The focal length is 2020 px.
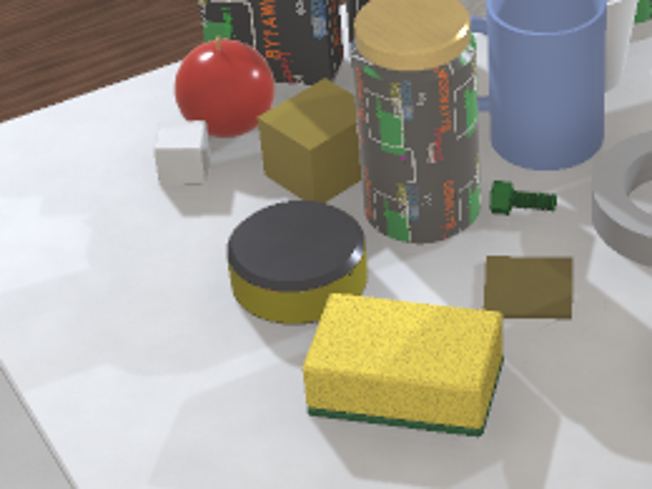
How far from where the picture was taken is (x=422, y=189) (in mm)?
1243

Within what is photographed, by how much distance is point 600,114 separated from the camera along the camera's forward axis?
1322 mm

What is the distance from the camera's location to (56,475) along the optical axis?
0.568m

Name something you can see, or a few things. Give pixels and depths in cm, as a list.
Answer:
- mug (545, 71): 127.6 cm
- can (297, 259): 122.2 cm
- sponge (404, 364): 113.8 cm

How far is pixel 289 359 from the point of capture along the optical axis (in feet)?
3.956

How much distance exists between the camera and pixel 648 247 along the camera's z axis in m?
1.236

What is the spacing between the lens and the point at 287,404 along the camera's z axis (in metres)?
1.176
